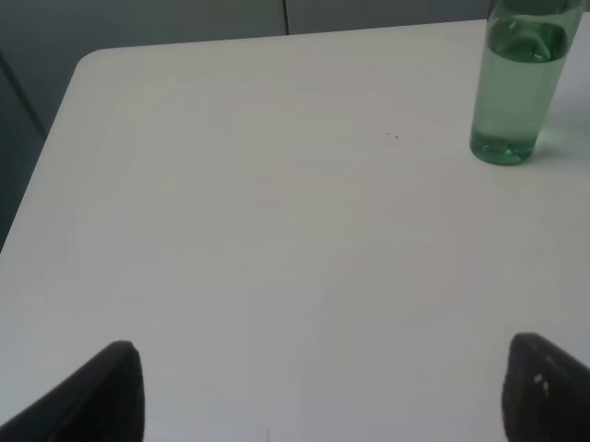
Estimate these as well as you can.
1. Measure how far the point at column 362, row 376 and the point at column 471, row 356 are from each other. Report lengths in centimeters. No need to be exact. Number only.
8
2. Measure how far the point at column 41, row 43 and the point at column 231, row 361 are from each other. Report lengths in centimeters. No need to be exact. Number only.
61
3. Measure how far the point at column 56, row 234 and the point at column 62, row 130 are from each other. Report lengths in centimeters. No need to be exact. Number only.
14
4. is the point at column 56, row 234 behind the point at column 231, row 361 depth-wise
Yes
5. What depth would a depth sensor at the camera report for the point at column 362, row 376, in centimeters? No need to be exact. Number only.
39
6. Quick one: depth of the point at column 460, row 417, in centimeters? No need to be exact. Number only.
36
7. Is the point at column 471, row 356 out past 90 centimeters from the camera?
No
